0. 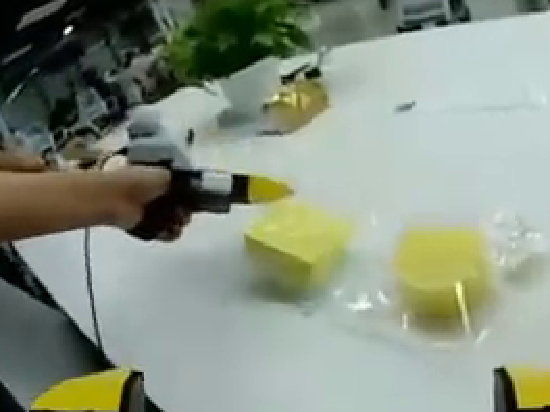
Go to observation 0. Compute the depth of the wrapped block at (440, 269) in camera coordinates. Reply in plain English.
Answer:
31.7 cm from the camera.
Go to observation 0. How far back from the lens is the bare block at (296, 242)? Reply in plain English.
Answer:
It's roughly 43.4 cm from the lens.
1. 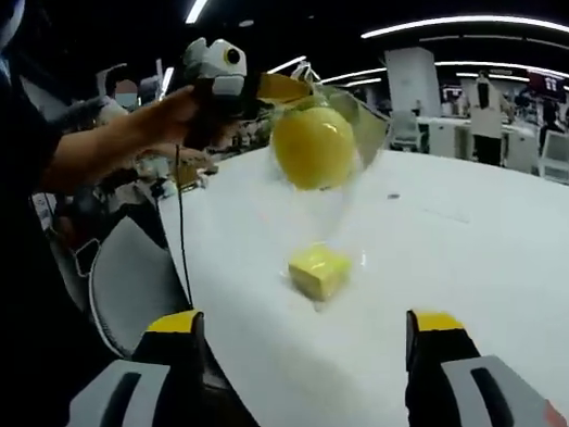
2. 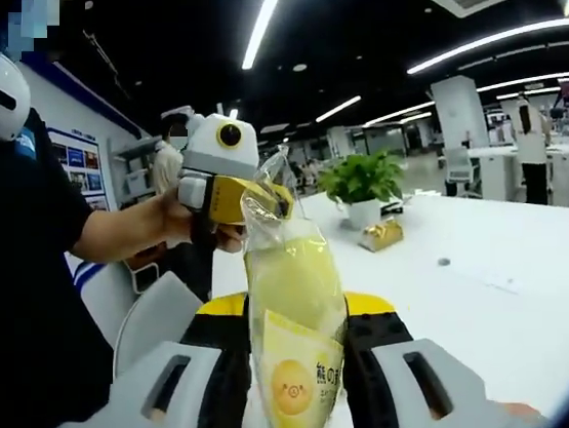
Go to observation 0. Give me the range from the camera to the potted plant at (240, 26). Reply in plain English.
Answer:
About 93.0 cm.
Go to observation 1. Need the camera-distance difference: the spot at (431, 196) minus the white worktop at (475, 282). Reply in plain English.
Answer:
30.5 cm more distance.
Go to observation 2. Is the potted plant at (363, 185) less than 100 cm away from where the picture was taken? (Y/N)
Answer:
Y
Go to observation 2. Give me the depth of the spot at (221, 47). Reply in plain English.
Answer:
That's 211.9 cm.
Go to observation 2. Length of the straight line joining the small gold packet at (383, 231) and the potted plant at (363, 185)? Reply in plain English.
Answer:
roughly 20.8 cm
